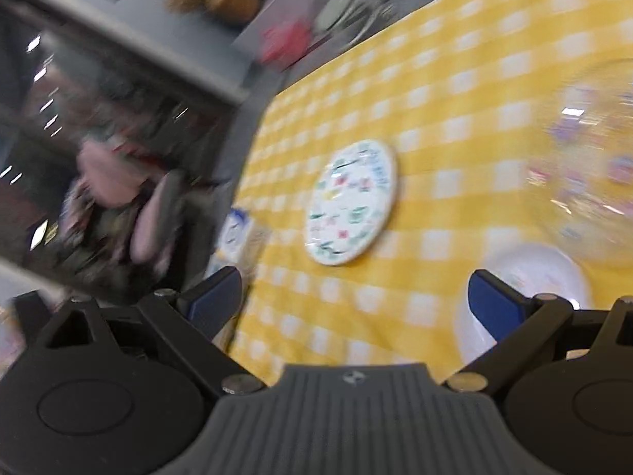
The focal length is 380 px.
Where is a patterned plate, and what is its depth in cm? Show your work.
Location: (354, 193)
Endpoints: (330, 265), (372, 140)
Apparent size = √((372 − 330)² + (265 − 140)²) = 132 px
Real size ≈ 14.7 cm
Depth = focal length × real size / apparent size = 380 × 14.7 / 132 = 42.3 cm
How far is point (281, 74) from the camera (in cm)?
232.9
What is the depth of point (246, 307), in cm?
53.2
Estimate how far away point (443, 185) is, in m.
0.34
